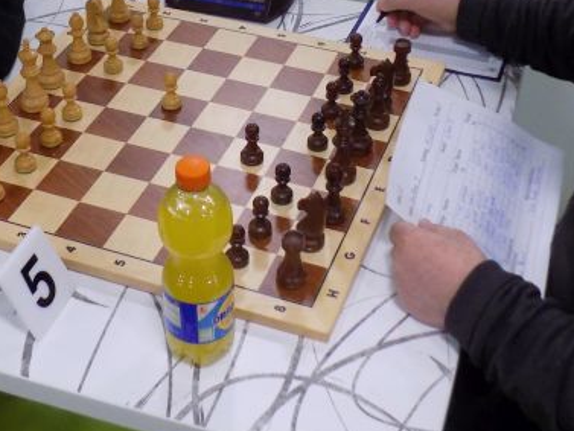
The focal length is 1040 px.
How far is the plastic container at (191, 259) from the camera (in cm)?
93.5
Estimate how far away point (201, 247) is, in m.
0.902
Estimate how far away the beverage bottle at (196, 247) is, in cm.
92.7
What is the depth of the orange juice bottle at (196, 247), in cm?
93.5
